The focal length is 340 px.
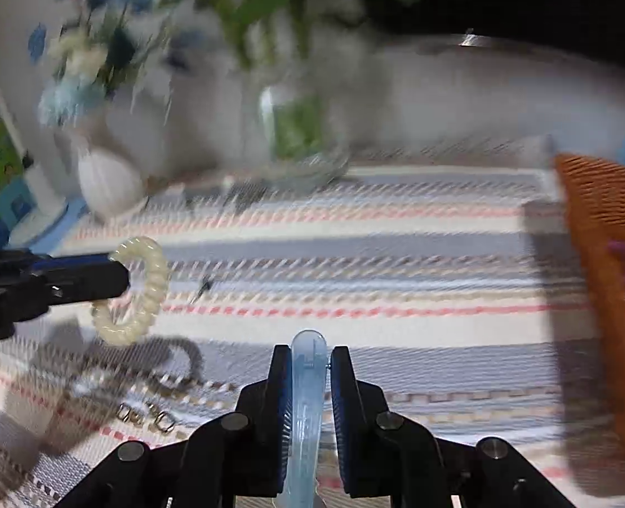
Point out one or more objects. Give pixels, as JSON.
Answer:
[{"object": "cream bracelet", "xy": [133, 294]}, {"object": "clear bead bracelet", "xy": [158, 277]}, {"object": "pale blue hair clip", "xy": [305, 433]}, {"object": "wicker basket", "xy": [591, 210]}]

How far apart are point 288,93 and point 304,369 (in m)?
0.29

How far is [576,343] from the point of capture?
186 mm

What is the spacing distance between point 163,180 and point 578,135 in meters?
0.65

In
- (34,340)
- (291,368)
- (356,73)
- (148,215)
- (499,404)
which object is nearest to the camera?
(291,368)

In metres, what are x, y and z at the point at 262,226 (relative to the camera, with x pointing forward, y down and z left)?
(0.360, -0.029, 0.053)

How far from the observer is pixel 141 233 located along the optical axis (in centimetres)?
40.4

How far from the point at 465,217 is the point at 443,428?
215 mm

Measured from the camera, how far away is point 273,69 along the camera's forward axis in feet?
1.00

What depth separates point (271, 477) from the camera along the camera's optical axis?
6.2cm

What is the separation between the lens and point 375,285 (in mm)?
268

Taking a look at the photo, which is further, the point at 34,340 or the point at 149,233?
the point at 149,233

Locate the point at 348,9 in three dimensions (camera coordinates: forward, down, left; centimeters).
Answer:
(26.5, -23.4, -3.4)

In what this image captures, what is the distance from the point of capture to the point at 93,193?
394mm

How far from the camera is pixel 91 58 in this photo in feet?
0.97

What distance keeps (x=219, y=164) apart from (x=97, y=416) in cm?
40.3

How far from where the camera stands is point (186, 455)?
62 mm

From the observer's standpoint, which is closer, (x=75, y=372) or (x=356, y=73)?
(x=75, y=372)
